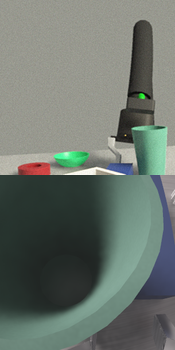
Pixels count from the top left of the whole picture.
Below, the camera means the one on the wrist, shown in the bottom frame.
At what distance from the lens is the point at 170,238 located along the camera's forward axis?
0.107 m

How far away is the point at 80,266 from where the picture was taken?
12.4cm

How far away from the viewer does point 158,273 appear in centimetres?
9.8

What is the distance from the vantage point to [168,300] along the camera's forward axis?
0.119m

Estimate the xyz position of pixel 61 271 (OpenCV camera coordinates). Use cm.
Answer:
(-2.1, 0.7, 12.2)

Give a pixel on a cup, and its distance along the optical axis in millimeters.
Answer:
[42, 250], 108 millimeters

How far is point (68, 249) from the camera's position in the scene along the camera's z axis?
0.389 feet

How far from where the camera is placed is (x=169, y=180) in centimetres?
16.5

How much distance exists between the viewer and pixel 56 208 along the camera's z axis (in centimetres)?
7.9

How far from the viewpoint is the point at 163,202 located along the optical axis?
11.8cm
